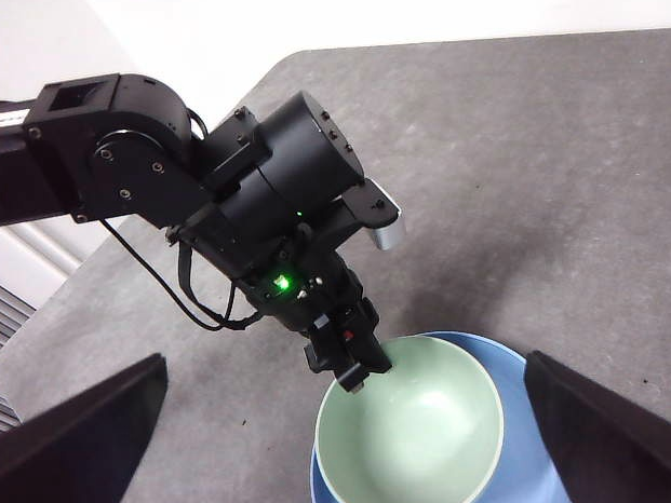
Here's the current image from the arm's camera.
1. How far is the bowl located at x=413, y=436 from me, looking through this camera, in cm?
37.9 cm
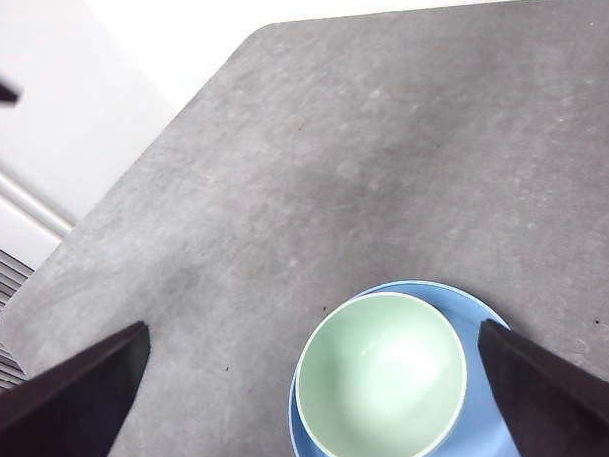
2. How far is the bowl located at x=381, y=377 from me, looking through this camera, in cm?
39.3 cm
